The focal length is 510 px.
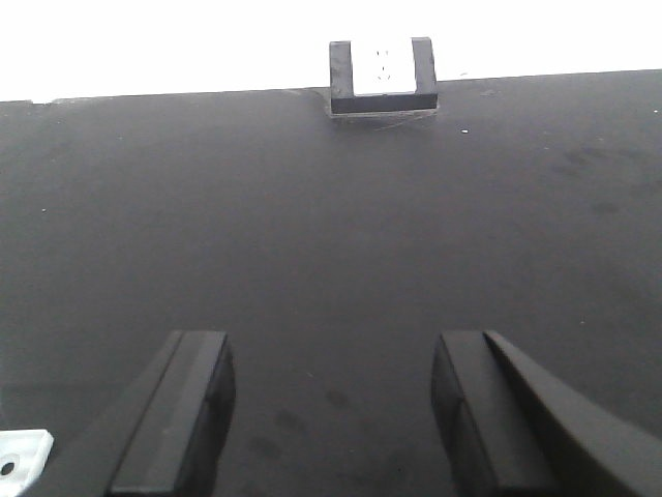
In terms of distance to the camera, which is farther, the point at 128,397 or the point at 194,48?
the point at 194,48

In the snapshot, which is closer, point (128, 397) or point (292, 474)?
point (128, 397)

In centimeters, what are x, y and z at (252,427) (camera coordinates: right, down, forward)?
(-5.4, 13.9, 36.4)

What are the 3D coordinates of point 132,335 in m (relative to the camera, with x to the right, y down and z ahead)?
(-0.165, 0.088, 0.432)

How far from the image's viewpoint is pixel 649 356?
0.397 meters

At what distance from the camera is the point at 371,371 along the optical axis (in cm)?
39.5

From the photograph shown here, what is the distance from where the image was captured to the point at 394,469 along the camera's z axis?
338 mm

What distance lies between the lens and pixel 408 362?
0.400 meters

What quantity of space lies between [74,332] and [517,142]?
53.2 cm

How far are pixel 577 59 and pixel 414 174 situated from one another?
14.74 inches

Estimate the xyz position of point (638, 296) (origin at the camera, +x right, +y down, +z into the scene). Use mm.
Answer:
(266, 57, 444)

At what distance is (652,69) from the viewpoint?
779mm

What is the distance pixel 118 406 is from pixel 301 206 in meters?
0.472

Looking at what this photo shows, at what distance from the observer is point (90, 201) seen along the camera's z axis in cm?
58.1

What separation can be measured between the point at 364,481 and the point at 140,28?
2.155 ft

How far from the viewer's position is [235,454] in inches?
13.77

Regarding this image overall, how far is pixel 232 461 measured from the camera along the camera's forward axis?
0.346m

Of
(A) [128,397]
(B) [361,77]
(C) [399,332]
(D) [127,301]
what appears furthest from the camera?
(B) [361,77]

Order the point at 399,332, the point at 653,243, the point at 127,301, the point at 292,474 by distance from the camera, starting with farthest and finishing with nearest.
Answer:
1. the point at 653,243
2. the point at 127,301
3. the point at 399,332
4. the point at 292,474

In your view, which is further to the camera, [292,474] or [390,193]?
[390,193]

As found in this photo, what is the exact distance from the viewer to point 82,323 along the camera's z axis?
445 millimetres

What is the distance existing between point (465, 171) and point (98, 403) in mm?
440

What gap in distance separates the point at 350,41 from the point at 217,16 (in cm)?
18.7
